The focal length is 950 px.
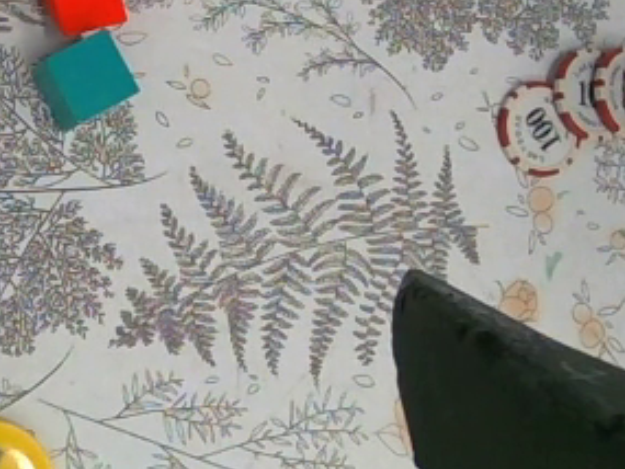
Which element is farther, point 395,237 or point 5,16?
point 395,237

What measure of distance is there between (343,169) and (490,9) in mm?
98

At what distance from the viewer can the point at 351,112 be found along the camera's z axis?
1.248 feet

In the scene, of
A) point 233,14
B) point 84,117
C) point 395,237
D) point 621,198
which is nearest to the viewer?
point 84,117

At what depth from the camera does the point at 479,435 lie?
0.394ft

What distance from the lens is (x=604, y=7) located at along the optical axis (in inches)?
17.25

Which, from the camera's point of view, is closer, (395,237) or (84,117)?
(84,117)

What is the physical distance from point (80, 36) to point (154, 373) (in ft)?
0.407

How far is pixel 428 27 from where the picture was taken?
0.397 m

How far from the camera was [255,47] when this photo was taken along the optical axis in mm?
362

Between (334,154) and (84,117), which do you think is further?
(334,154)

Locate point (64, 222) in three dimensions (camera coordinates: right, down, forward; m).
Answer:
(-0.088, -0.004, 0.327)

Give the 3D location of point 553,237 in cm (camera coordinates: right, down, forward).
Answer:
(9.8, 0.0, 42.4)

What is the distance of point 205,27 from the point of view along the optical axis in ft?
1.156

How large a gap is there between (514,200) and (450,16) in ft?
0.264

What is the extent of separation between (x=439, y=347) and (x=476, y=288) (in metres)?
0.278

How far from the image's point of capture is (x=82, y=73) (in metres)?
0.306

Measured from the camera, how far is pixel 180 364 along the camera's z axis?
347mm

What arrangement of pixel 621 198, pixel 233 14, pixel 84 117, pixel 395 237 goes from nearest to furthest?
pixel 84 117 < pixel 233 14 < pixel 395 237 < pixel 621 198

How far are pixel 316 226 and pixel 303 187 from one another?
16 mm

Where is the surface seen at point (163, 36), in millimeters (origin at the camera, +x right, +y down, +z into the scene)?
(-55, -74, 345)

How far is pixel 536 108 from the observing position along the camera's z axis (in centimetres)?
41.7

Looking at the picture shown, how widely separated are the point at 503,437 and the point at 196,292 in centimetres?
24.5
